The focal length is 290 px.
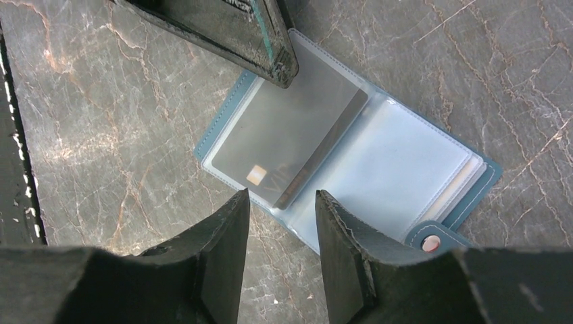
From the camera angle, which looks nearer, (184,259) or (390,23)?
(184,259)

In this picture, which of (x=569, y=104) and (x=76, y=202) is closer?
(x=569, y=104)

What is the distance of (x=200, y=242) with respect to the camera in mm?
80

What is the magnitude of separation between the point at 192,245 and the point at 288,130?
108mm

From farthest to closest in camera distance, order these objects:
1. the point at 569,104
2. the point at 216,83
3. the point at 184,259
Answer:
the point at 216,83 → the point at 569,104 → the point at 184,259

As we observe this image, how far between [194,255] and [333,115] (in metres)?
0.123

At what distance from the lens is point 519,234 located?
15.7 cm

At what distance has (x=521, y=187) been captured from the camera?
0.512 feet

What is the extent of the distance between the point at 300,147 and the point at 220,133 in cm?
5.5

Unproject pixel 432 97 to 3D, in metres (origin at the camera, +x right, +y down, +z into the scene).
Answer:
(0.084, -0.037, 0.166)

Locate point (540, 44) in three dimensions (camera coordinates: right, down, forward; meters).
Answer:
(0.134, -0.062, 0.152)

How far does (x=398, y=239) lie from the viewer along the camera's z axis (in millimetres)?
157

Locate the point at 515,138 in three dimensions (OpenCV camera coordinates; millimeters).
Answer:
(124, -13, 156)

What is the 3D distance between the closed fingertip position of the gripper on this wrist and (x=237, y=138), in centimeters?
5.5

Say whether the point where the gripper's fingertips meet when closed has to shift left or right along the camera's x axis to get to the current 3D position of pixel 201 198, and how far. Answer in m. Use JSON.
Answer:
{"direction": "left", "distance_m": 0.057}

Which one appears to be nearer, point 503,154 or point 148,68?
point 503,154

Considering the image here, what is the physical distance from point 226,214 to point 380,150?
0.096 metres

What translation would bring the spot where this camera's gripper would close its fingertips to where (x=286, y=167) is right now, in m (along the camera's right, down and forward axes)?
(0.002, -0.014, 0.026)

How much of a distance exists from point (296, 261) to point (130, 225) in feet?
0.433

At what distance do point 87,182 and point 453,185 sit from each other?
0.260 metres

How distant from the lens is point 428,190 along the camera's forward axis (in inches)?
6.00

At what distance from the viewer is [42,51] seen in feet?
0.789

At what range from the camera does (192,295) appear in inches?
2.19

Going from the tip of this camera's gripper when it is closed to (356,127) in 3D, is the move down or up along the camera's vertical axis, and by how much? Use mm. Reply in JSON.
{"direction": "up", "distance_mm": 37}

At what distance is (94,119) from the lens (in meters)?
0.229

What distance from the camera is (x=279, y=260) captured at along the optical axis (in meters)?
0.193

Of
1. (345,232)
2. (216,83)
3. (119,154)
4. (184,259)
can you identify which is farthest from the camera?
(119,154)
